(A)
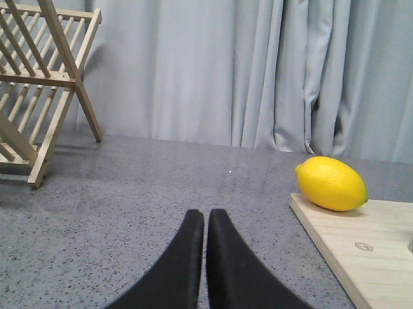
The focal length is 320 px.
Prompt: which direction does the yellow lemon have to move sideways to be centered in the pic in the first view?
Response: left

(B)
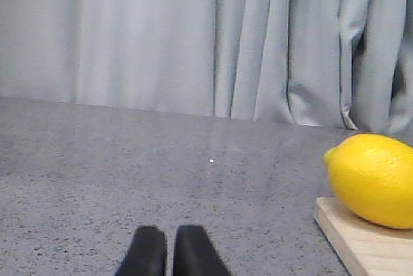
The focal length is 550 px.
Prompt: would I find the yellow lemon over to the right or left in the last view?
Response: right

